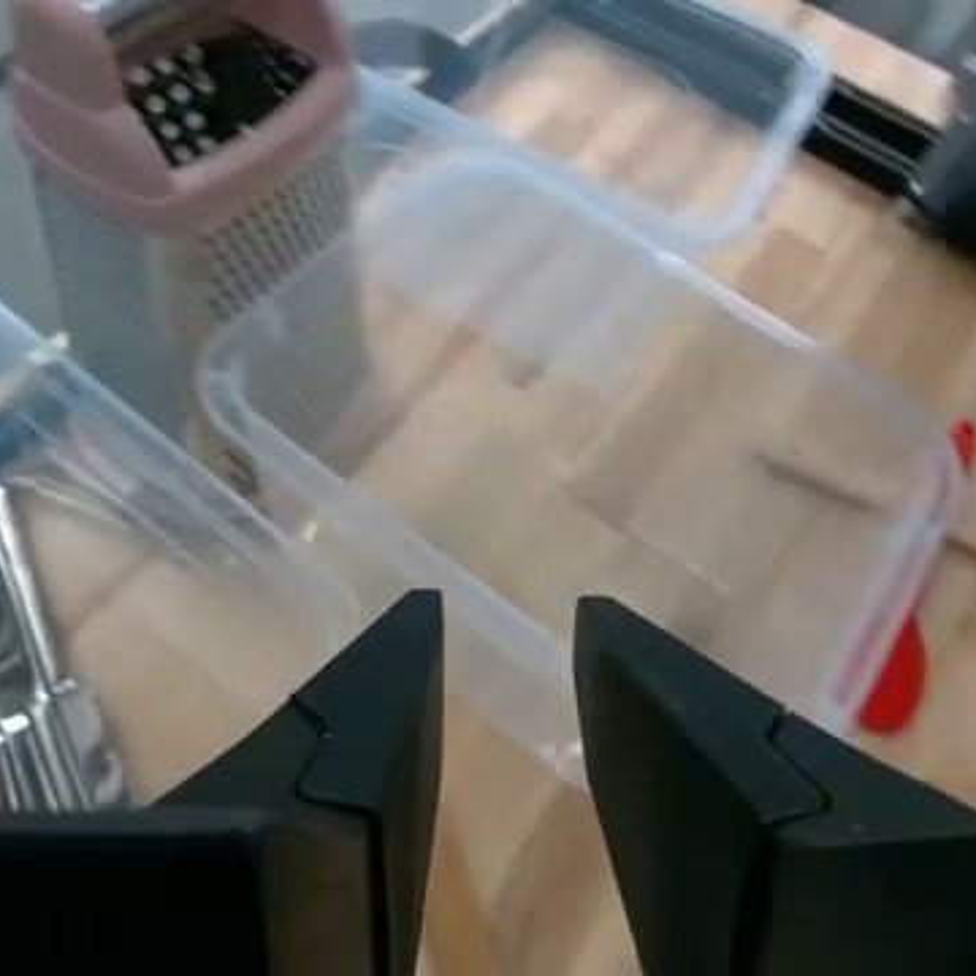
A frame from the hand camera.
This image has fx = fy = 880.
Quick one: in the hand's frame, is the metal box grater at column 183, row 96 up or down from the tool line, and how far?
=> About 0.09 metres up.
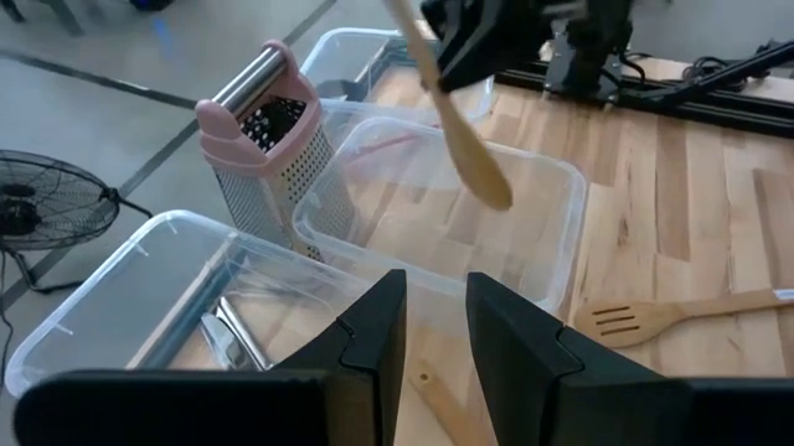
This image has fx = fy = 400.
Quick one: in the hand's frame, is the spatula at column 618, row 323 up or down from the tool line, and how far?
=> About 0.21 metres down.
